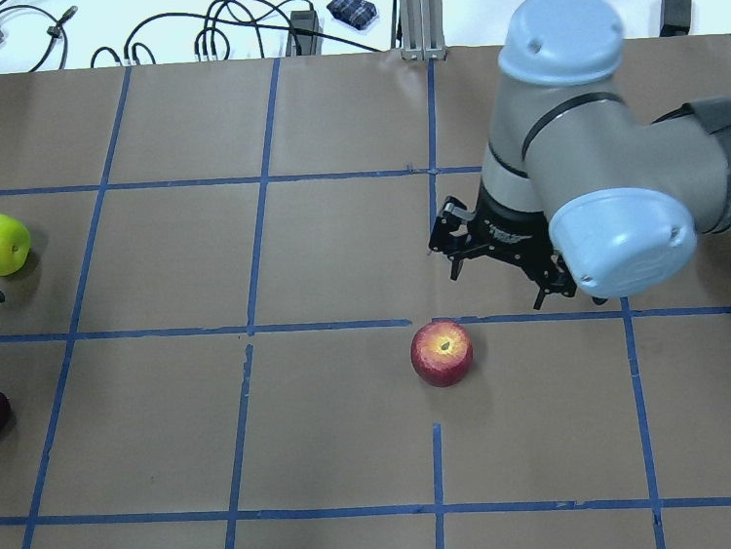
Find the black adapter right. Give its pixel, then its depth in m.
(675, 19), 1.152 m
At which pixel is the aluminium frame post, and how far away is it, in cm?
(420, 3), 97.2 cm
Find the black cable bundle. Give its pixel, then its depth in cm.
(253, 14), 121.9 cm
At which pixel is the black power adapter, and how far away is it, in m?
(296, 44), 1.160 m
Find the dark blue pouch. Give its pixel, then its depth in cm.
(360, 14), 120.4 cm
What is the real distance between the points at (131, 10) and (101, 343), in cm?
73.4
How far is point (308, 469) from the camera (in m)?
0.811
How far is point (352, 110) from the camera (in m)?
1.038
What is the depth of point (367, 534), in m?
0.775
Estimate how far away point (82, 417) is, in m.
0.859
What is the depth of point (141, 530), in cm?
79.5
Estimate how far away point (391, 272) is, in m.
0.917
